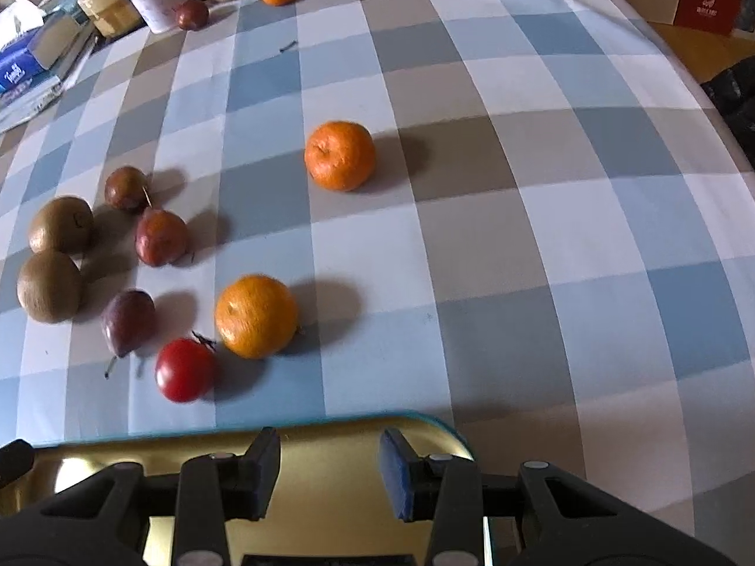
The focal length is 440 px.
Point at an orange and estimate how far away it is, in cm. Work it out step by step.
Position in the image: (255, 313)
Edges: (220, 335), (293, 296)
Span in the image = √((293 - 220)² + (335 - 296)²) = 83 px
True span ≈ 4.2 cm
Depth = focal length · true span / span in the image = 440 · 4.2 / 83 = 22.3 cm
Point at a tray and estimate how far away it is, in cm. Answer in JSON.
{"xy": [330, 505], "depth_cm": 20.5}
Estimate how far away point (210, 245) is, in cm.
27.4
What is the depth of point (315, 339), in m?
0.236
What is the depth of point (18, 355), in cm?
29.8
